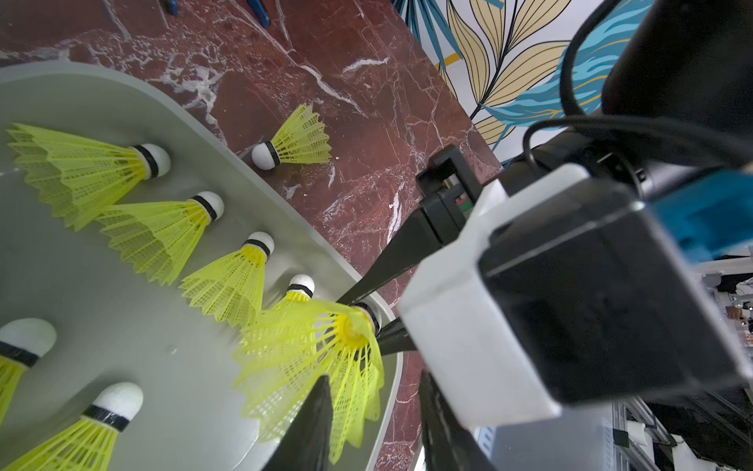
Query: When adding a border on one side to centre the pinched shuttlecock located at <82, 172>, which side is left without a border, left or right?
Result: right
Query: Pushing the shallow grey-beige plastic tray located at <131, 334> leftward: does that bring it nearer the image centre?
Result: no
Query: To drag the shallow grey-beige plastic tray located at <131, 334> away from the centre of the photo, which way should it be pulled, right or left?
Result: left
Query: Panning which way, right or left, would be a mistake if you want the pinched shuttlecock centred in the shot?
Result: right
